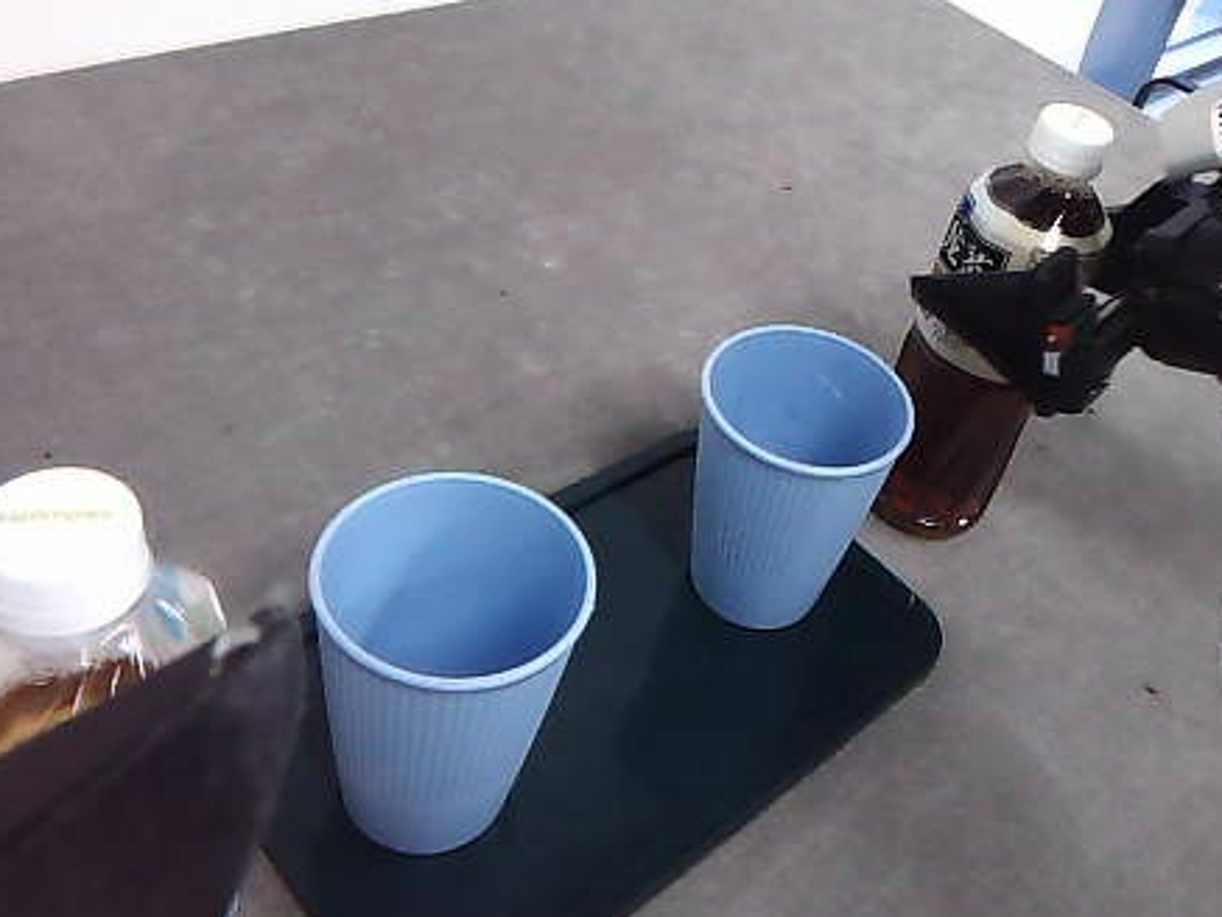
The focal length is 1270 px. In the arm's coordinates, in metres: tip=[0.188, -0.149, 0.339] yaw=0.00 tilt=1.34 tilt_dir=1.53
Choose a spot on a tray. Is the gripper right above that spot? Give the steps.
Tray: at (686, 719)
Where the gripper would land: below the picture
Error right in the picture: about 0.020 m
Error up in the picture: about 0.238 m
Picture right, in the arm's axes = (cos(yaw), sin(yaw)) = (cos(0.00), sin(0.00)) = (1.000, 0.000)
Picture up, in the arm's axes = (-sin(yaw), cos(yaw)) = (0.000, 1.000)
Move = error right * picture right + error up * picture up = 0.020 * (1.000, 0.000) + 0.238 * (0.000, 1.000) = (0.020, 0.238) m
Goal = tip + move = (0.188, -0.149) + (0.020, 0.238) = (0.208, 0.089) m
Distance to move = sqrt(0.020^2 + 0.238^2) = 0.239 m
Lined up (within 0.02 m)? 0.239 >= 0.02, so no
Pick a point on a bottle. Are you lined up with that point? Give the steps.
Bottle: at (1022, 211)
Where the gripper would land: below the picture
Error right in the picture: about 0.124 m
Error up in the picture: about 0.355 m
Picture right, in the arm's axes = (cos(yaw), sin(yaw)) = (cos(0.00), sin(0.00)) = (1.000, 0.000)
Picture up, in the arm's axes = (-sin(yaw), cos(yaw)) = (0.000, 1.000)
Move = error right * picture right + error up * picture up = 0.124 * (1.000, 0.000) + 0.355 * (0.000, 1.000) = (0.124, 0.355) m
Goal = tip + move = (0.188, -0.149) + (0.124, 0.355) = (0.312, 0.206) m
Distance to move = sqrt(0.124^2 + 0.355^2) = 0.376 m
Lined up (within 0.02 m)? 0.376 >= 0.02, so no
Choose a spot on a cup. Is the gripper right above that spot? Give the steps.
Cup: at (451, 582)
Where the gripper would land: below the picture
Error right in the picture: about -0.069 m
Error up in the picture: about 0.222 m
Picture right, in the arm's axes = (cos(yaw), sin(yaw)) = (cos(0.00), sin(0.00)) = (1.000, 0.000)
Picture up, in the arm's axes = (-sin(yaw), cos(yaw)) = (0.000, 1.000)
Move = error right * picture right + error up * picture up = -0.069 * (1.000, 0.000) + 0.222 * (0.000, 1.000) = (-0.069, 0.222) m
Goal = tip + move = (0.188, -0.149) + (-0.069, 0.222) = (0.119, 0.073) m
Distance to move = sqrt((-0.069)^2 + 0.222^2) = 0.232 m
Lined up (within 0.02 m)? 0.232 >= 0.02, so no
